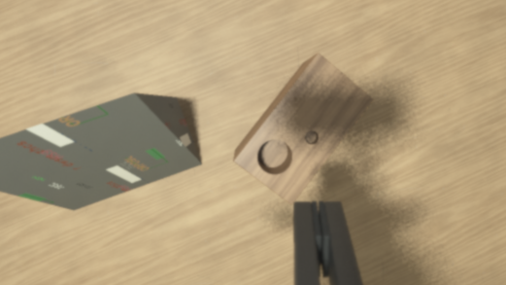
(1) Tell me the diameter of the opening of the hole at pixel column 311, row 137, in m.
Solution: 0.01
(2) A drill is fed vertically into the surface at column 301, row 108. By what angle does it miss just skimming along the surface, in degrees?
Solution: 90
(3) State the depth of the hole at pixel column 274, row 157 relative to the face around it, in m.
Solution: 0.03
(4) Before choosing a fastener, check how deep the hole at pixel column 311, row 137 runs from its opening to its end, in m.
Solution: 0.01
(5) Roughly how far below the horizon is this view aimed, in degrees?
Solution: 84
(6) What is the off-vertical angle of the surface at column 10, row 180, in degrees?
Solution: 25
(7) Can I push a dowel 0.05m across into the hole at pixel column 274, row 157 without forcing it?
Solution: no
